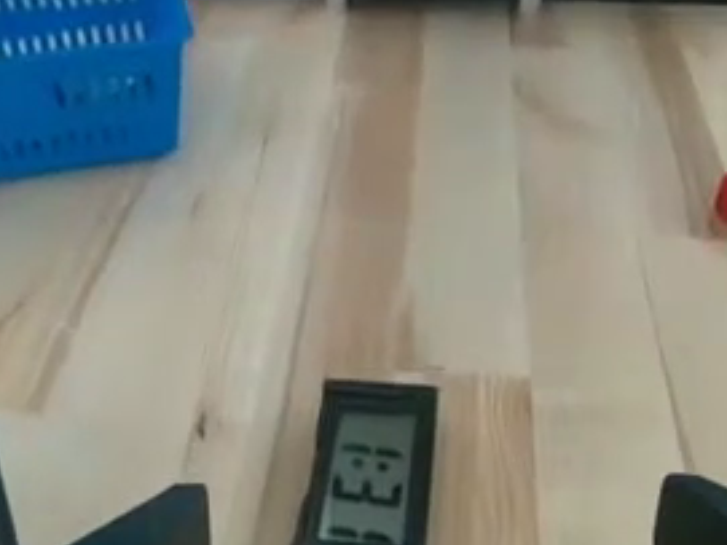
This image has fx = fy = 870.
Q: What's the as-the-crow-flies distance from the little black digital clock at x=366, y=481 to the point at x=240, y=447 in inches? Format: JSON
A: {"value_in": 1.8}
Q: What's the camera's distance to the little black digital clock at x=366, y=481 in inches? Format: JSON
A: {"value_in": 9.3}
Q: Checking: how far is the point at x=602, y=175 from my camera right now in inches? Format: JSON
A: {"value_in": 14.6}
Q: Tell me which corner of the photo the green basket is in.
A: Upper left, but the basket is blue.
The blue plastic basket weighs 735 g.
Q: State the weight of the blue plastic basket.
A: The blue plastic basket weighs 735 g.
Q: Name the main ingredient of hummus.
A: Chickpeas.
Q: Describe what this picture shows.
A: A pale wooden plank surface holds a small black device with a grey digital display, part of a blue plastic basket at the upper left and a bit of something red at the right edge, with dark gripper tips at the bottom corners.
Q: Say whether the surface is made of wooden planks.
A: Yes, it looks like wooden planks.
